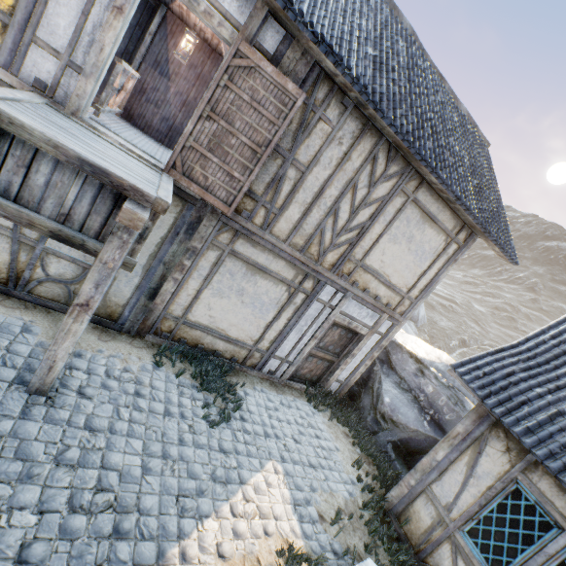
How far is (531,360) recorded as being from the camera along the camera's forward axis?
5.62 m

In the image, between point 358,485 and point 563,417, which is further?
point 358,485

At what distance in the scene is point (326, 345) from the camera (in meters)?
7.92

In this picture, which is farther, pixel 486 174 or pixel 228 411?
pixel 486 174

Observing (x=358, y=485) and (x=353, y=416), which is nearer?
(x=358, y=485)

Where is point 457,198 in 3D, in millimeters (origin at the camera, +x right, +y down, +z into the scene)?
(3527, -1693, 6174)

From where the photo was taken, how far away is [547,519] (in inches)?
168

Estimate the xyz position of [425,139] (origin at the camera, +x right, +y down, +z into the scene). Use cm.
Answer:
(271, -272, 585)

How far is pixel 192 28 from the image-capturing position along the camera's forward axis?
8356 millimetres

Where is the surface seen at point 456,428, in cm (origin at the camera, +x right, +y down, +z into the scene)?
(329, 275, 573)

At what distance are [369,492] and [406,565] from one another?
1.34 m

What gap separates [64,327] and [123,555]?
255cm

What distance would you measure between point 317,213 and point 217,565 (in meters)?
5.51

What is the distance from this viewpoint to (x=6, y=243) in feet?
16.1

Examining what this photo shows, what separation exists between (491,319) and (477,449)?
56913 millimetres

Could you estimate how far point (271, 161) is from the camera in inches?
215

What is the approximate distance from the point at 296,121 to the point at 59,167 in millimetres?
3588

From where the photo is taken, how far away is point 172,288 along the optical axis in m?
6.01

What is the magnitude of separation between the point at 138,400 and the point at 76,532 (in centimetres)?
193

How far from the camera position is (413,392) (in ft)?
27.8

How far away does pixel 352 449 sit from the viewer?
24.0ft

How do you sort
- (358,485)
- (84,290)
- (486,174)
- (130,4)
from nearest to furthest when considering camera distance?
(84,290)
(130,4)
(358,485)
(486,174)

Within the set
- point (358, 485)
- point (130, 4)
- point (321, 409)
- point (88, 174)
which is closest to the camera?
point (88, 174)
